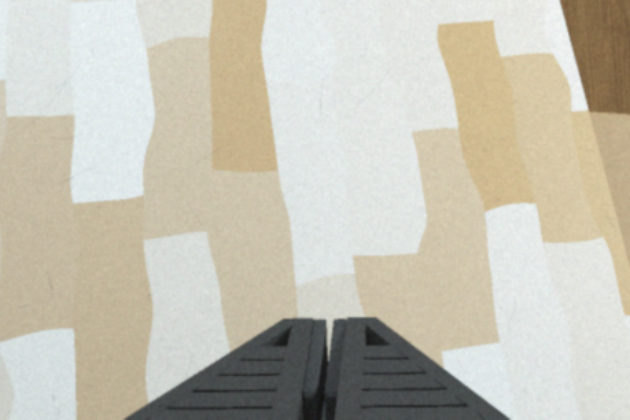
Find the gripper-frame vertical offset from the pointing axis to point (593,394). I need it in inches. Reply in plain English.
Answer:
Aligning the fingers with point (593,394), as seen in the wrist camera, takes a vertical move of 4.3 in down.
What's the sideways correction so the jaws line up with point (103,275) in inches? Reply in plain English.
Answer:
Lining my fingers up with point (103,275) takes a sideways move of 3.3 in left.
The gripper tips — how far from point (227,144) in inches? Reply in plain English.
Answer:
The straight-line distance between the gripper tips and point (227,144) is 7.5 in.
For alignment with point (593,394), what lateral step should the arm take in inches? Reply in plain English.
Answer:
Compared with the fingertips, point (593,394) sits off to the side by 3.0 in right.
